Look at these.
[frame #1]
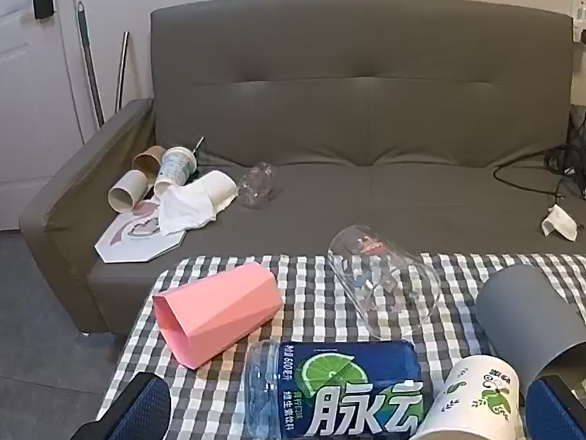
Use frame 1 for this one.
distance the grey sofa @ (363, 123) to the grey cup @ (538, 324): 0.879 m.
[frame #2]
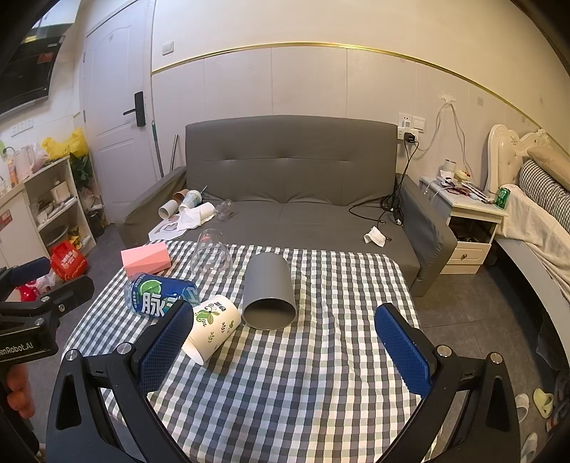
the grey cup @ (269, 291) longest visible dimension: 0.113 m.
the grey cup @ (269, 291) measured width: 0.067 m.
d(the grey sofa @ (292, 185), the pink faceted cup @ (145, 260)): 0.855 m.
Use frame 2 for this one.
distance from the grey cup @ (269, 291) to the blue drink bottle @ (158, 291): 0.155 m.
